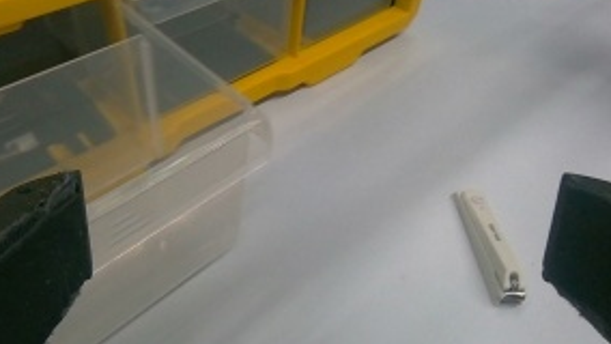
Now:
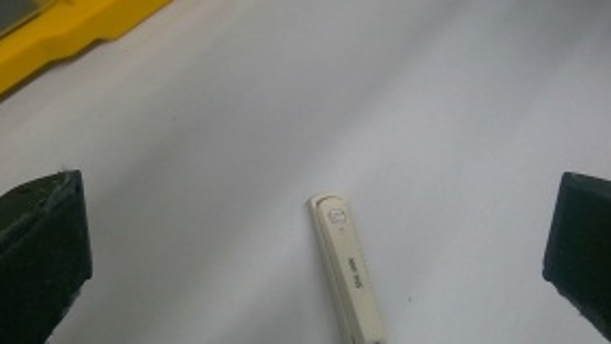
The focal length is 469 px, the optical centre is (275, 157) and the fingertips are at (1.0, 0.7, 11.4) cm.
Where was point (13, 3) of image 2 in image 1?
[258, 54]
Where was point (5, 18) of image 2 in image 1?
[254, 62]
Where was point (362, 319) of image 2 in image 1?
[502, 257]
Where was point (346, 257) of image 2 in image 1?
[486, 223]
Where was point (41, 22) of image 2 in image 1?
[276, 66]
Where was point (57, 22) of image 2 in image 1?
[286, 67]
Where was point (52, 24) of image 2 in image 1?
[283, 67]
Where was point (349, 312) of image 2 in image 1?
[492, 256]
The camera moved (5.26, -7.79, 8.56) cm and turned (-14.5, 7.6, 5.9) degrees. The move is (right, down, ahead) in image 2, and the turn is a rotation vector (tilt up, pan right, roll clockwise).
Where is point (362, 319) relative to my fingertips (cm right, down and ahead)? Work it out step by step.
In image 1: (502, 257)
Lens distortion: small
Corrected for the turn = (502, 257) rotated by (14.5, -7.6, -5.9) degrees = (429, 116)
Disparity in y = 116 − 319 = -203 px
Pixels from centre = 116 − 157 = -41 px
Depth = (focal length × move down − pixels from centre × move ahead) / disparity = (469 × (-7.79) − (-41) × 8.56) / (-203) = (-3653.51 − (-350.96)) / (-203) = -3302.55 / (-203) = 16.3 cm
Right of the camera = (x − centre x) × depth / focal length = (362 − 275) × 16.3 / 469 = 3.0 cm
Down from the camera = (y − centre y) × depth / focal length = (319 − 157) × 16.3 / 469 = 5.6 cm
From the fingertips = (right, down, depth) − fingertips = (3.0, 5.6, 16.3) − (1.0, 0.7, 11.4) = (2.0, 4.9, 4.9) cm
Between the fingers? no
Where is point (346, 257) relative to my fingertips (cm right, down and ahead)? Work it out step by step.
In image 1: (486, 223)
Lens distortion: small
Corrected for the turn = (486, 223) rotated by (14.5, -7.6, -5.9) degrees = (415, 85)
Disparity in y = 85 − 257 = -172 px
Pixels from centre = 85 − 157 = -72 px
Depth = (focal length × move down − pixels from centre × move ahead) / disparity = (469 × (-7.79) − (-72) × 8.56) / (-172) = (-3653.51 − (-616.32)) / (-172) = -3037.19 / (-172) = 17.7 cm
Right of the camera = (x − centre x) × depth / focal length = (346 − 275) × 17.7 / 469 = 2.7 cm
Down from the camera = (y − centre y) × depth / focal length = (257 − 157) × 17.7 / 469 = 3.8 cm
From the fingertips = (right, down, depth) − fingertips = (2.7, 3.8, 17.7) − (1.0, 0.7, 11.4) = (1.7, 3.1, 6.3) cm
Between the fingers? no
